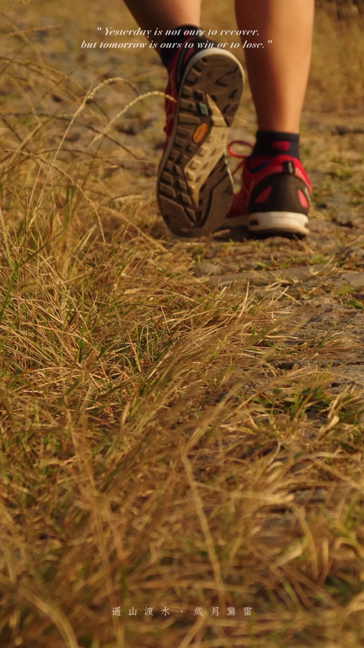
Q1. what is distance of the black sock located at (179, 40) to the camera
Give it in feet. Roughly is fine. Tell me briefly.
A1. 5 ft or so.

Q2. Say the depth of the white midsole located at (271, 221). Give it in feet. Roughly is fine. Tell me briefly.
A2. 5 ft.

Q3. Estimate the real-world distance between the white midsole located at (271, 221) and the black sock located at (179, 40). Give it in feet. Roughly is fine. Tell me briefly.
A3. Straight line: 1 ft.

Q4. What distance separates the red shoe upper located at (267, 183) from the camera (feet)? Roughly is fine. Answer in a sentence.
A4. The red shoe upper located at (267, 183) sits about 5 ft away.

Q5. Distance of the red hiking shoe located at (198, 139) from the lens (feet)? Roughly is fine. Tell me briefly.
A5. 5 ft or so.

